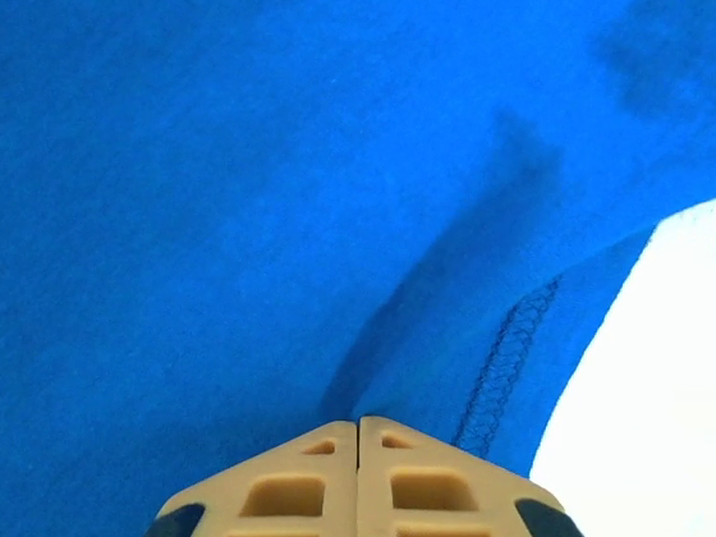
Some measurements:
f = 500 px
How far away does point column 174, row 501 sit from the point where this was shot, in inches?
2.6 inches
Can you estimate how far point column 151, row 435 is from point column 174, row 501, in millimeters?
31 millimeters
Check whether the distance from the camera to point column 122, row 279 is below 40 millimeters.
no
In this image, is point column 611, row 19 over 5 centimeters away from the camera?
yes
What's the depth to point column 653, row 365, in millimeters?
109 millimeters
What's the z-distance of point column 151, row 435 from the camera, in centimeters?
9.2 centimeters
